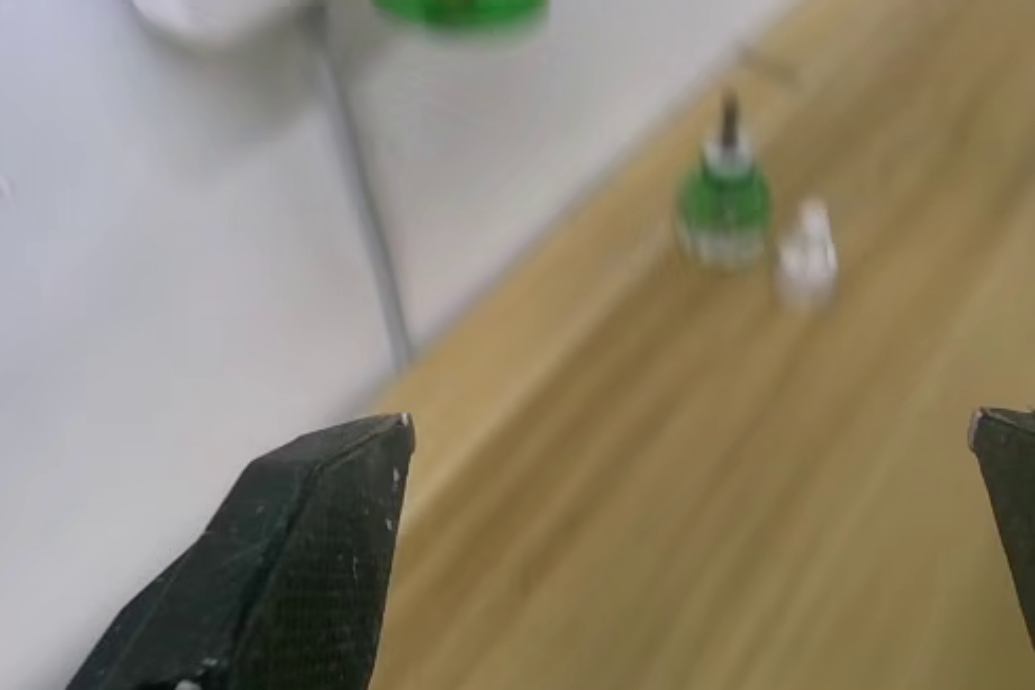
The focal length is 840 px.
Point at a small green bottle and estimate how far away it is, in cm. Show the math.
Location: (724, 197)
Endpoints: (723, 119), (723, 267)
Apparent size = 267 - 119 = 148 px
Real size ~ 7.3 cm
Distance = focal length * real size / apparent size = 840 * 7.3 / 148 = 41.4 cm
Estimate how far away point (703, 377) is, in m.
0.377
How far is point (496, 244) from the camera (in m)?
0.416
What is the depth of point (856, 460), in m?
0.342
